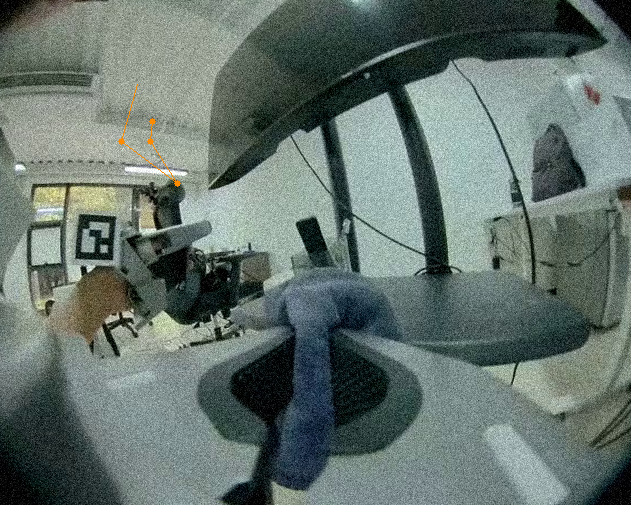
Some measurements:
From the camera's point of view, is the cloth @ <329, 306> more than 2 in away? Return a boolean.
true
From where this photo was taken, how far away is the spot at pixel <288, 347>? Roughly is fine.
around 3 in
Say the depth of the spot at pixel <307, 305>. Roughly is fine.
around 4 in
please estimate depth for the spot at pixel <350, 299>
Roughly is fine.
around 4 in
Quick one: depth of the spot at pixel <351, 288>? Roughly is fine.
around 4 in
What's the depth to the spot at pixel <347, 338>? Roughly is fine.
around 3 in
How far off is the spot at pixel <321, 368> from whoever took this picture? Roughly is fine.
around 3 in
